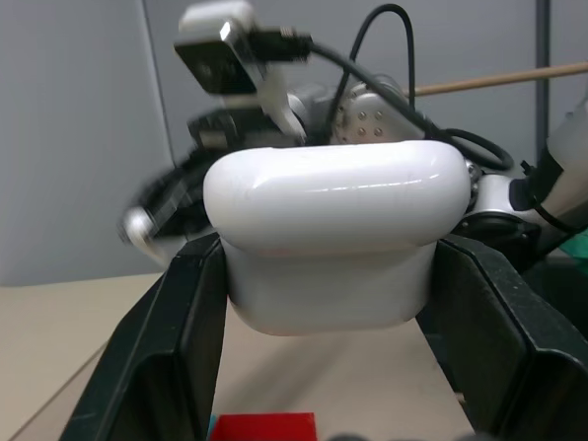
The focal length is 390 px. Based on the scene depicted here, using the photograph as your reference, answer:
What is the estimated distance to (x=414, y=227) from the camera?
72 millimetres

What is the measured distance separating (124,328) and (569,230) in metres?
0.333

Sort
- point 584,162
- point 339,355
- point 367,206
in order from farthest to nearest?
point 339,355
point 584,162
point 367,206

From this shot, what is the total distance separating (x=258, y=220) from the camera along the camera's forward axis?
0.233 feet

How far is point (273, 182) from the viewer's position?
0.071 m

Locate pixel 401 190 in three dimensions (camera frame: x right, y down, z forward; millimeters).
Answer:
(19, -5, 70)

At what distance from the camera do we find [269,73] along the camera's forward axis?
0.211 m

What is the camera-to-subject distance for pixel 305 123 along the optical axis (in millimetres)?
262

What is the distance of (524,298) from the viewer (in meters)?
0.066

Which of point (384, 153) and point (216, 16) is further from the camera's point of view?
point (216, 16)

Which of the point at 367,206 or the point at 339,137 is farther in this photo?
the point at 339,137

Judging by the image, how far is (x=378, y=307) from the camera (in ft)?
0.293

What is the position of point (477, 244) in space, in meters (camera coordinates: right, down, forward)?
(0.040, 0.005, 0.084)

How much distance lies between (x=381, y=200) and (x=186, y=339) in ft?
0.134

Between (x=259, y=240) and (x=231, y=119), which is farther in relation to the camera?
(x=231, y=119)

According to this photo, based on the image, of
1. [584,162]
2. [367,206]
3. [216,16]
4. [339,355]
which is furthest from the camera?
[339,355]

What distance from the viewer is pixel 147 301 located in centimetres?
7.0

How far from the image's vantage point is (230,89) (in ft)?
0.679

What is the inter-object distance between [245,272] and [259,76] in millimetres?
146

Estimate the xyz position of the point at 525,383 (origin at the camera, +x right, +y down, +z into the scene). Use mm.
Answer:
(36, 26, 60)

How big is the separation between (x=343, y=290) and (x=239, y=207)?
1.27 inches
